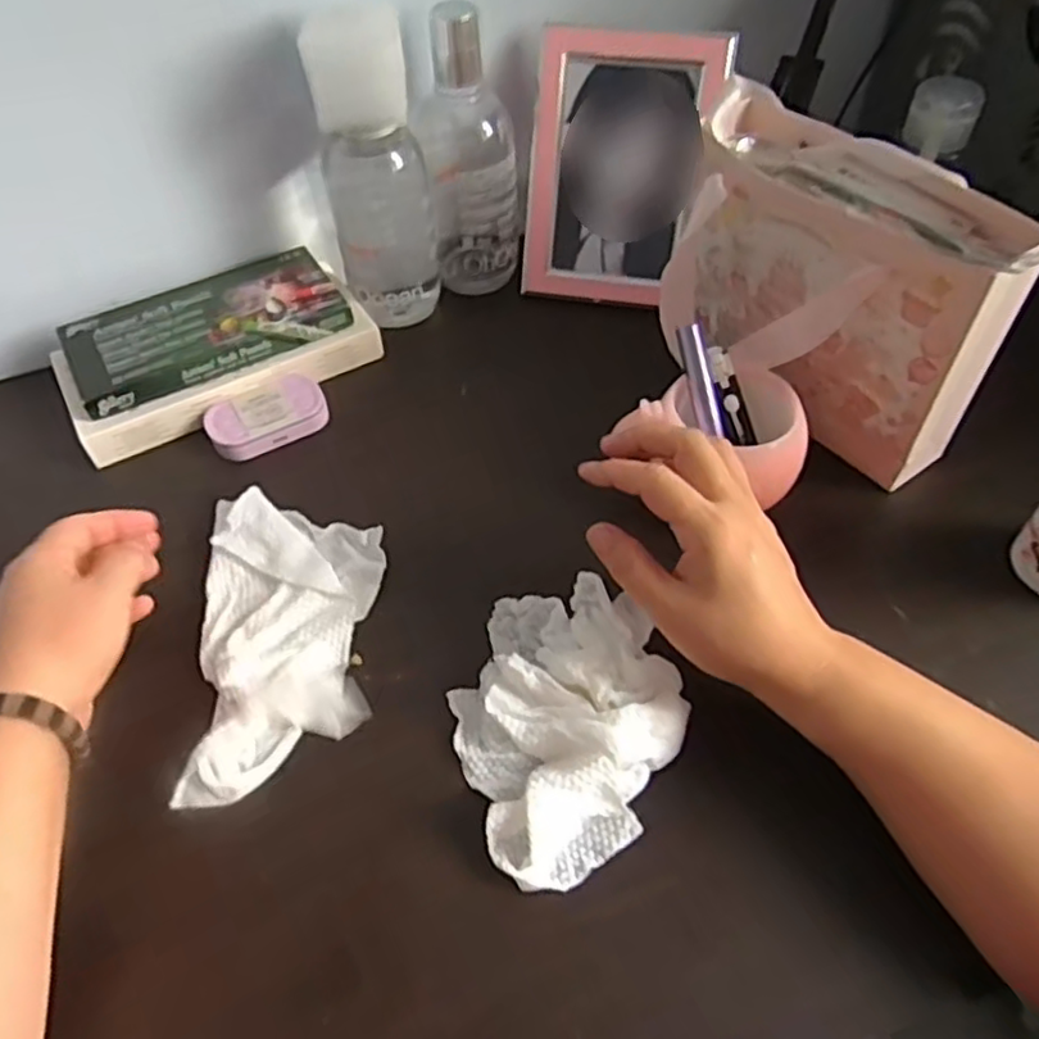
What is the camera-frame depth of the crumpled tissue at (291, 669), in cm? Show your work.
Edges: (257, 486), (206, 809)
Actual size parallel to the image plane ≈ 18.1 cm
Apparent size = √((257 - 206)² + (809 - 486)²) = 327 px
Focal length ≈ 790 px
Depth = focal length · actual size / apparent size = 790 · 18.1 / 327 = 43.7 cm
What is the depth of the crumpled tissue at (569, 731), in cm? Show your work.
Edges: (579, 573), (579, 884)
Actual size parallel to the image plane ≈ 15.5 cm
Apparent size = 884 - 573 = 311 px
Depth = focal length · actual size / apparent size = 790 · 15.5 / 311 = 39.4 cm
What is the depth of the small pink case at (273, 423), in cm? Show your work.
Edges: (211, 442), (324, 394)
Actual size parallel to the image plane ≈ 8.5 cm
Apparent size = √((324 - 211)² + (442 - 394)²) = 123 px
Depth = focal length · actual size / apparent size = 790 · 8.5 / 123 = 54.6 cm
